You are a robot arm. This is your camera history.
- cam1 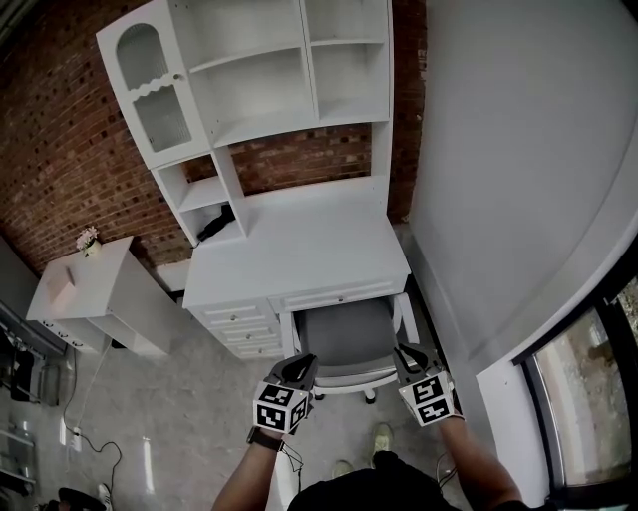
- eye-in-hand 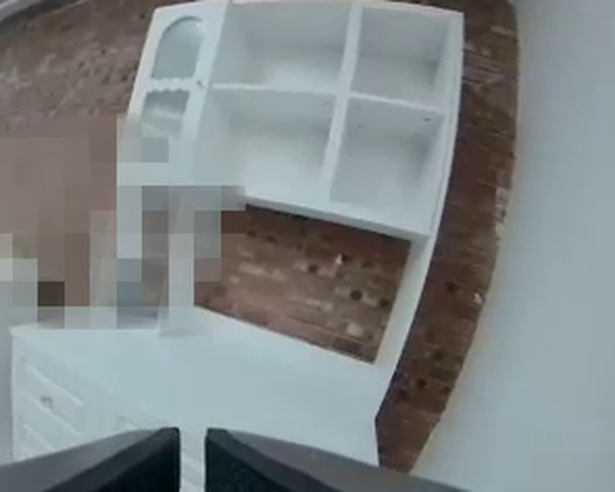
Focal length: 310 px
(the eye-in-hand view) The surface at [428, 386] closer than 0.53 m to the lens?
no
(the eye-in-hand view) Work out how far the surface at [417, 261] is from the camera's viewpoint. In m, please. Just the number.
0.910
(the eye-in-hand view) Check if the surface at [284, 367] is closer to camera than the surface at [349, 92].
no
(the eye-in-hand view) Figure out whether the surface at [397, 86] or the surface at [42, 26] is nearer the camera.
surface at [397, 86]
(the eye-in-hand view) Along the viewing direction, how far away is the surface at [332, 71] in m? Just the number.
1.085
